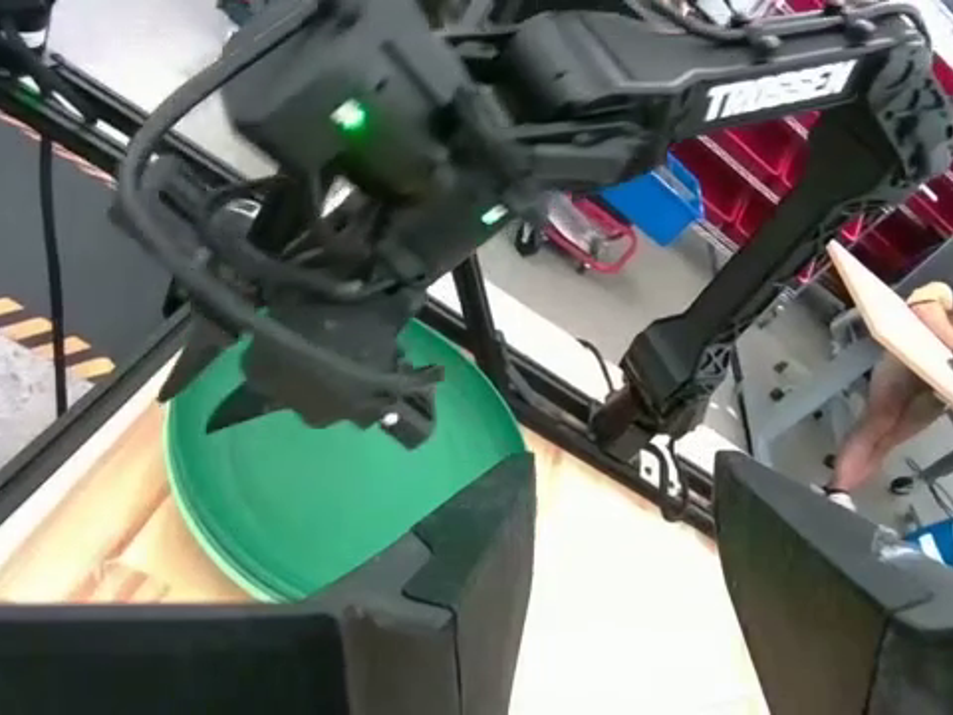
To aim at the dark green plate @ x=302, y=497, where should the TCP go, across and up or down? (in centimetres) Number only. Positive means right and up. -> [-18.0, -17.7]
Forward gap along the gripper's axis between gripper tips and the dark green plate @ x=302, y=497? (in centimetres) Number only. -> 26.5
